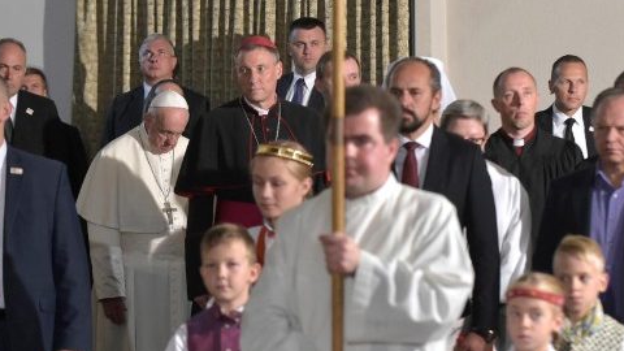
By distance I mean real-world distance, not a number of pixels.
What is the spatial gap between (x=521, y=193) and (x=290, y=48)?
5.15m

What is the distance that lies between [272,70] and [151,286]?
1599 mm

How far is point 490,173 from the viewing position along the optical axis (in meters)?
11.8

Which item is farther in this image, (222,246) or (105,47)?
(105,47)

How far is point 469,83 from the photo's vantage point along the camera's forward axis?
19.6 meters

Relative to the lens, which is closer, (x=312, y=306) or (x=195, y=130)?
(x=312, y=306)

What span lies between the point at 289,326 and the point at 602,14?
11.2 m

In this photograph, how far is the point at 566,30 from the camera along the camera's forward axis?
18.9 meters

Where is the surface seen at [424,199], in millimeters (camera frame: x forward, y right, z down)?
(7701, 287, 61)

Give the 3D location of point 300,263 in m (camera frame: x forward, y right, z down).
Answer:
(7.75, -0.03, 0.23)

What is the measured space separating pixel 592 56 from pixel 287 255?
36.6ft

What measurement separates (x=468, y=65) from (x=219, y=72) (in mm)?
1653

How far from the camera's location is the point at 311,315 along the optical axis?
7691 millimetres

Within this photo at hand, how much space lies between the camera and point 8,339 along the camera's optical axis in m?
10.4

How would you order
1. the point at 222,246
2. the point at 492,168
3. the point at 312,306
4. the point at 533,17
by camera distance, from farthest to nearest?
the point at 533,17
the point at 492,168
the point at 222,246
the point at 312,306

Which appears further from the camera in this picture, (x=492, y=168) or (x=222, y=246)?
(x=492, y=168)

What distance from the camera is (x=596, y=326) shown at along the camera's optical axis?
9.57m

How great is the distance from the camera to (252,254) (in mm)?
9608

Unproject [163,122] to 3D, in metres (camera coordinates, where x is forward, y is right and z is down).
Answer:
(14.01, -0.69, -0.24)

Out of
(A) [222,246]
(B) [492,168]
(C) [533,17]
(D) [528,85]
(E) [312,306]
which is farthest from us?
(C) [533,17]

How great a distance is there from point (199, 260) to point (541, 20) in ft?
25.1

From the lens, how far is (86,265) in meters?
10.8

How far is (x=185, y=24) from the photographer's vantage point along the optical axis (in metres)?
20.0
